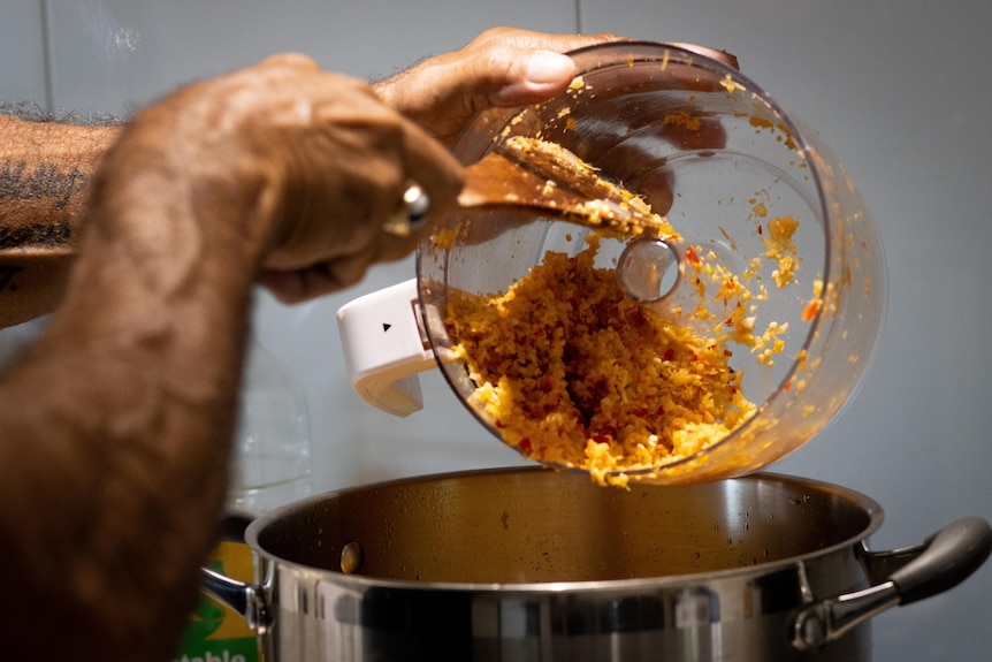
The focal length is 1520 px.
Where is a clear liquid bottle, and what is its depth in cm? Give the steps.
Location: (269, 436)
Opposite edges: (269, 510), (272, 354)
Apparent size = sqrt((272 - 269)**2 + (510 - 354)**2) = 156 px
Actual size ~ 9.2 cm
Distance from the camera = focal length * actual size / apparent size = 1520 * 9.2 / 156 = 89.6 cm
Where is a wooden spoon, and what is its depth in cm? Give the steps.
Location: (557, 189)
Opposite edges: (472, 164), (674, 233)
Apparent size = sqrt((674 - 472)**2 + (233 - 164)**2) = 213 px
Actual size ~ 9.0 cm
Distance from the camera = focal length * actual size / apparent size = 1520 * 9.0 / 213 = 64.2 cm
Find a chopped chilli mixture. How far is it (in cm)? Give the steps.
Location: (613, 360)
Opposite edges: (475, 381), (786, 329)
Apparent size = sqrt((786 - 475)**2 + (381 - 329)**2) = 315 px
Actual size ~ 13.7 cm
Distance from the camera = focal length * actual size / apparent size = 1520 * 13.7 / 315 = 66.1 cm
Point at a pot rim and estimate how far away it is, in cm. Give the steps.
Location: (572, 585)
Opposite edges: (250, 543), (880, 525)
Apparent size = sqrt((880 - 250)**2 + (543 - 525)**2) = 630 px
Actual size ~ 24.0 cm
Distance from the camera = focal length * actual size / apparent size = 1520 * 24.0 / 630 = 57.9 cm
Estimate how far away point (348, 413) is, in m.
0.893
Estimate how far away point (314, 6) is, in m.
0.881
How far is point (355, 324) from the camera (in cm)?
69.3
